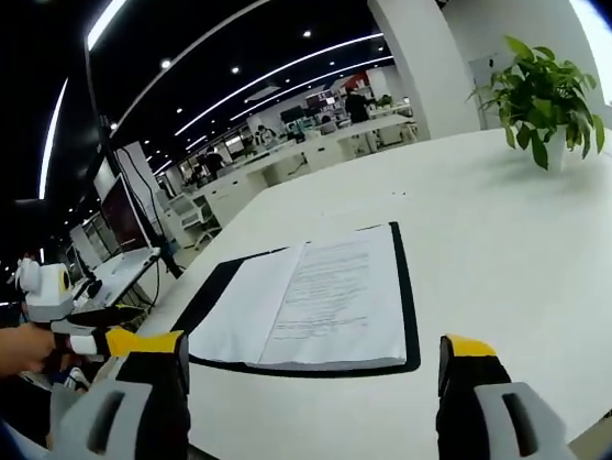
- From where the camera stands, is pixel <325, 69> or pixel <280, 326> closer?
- Pixel <280, 326>.
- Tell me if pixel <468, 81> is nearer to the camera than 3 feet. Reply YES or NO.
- NO.
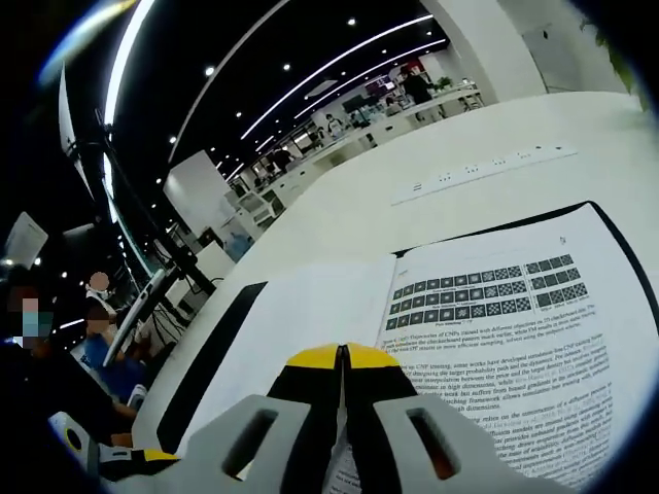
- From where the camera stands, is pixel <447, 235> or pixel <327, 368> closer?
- Pixel <327, 368>.
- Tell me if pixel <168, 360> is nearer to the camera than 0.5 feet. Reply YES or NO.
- NO.
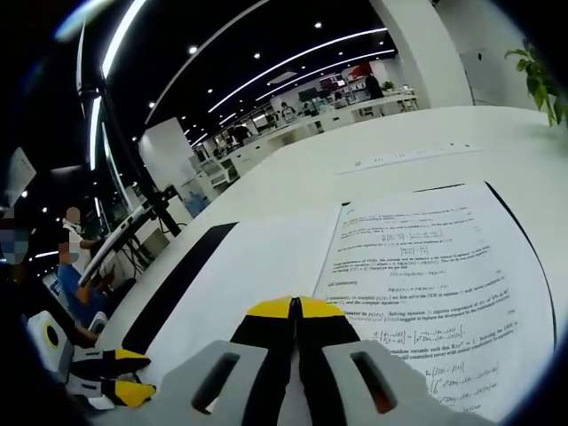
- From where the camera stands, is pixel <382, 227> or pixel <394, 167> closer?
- Pixel <382, 227>.
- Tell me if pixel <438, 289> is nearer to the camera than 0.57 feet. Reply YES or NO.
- YES.
